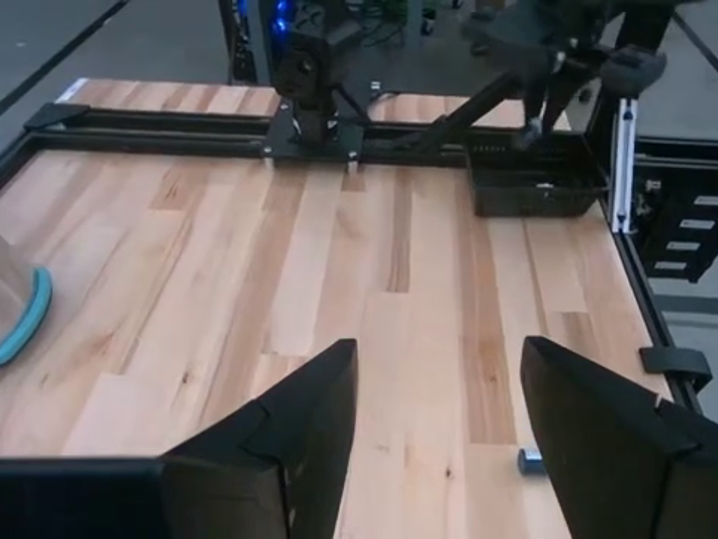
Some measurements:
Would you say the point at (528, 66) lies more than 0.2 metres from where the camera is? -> Yes
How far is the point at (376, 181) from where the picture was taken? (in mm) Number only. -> 613
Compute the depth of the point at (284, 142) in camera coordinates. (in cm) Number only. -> 63.5
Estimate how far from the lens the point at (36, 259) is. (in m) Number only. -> 0.534
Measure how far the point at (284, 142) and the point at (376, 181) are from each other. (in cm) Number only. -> 13.0
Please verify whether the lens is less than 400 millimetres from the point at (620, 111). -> No
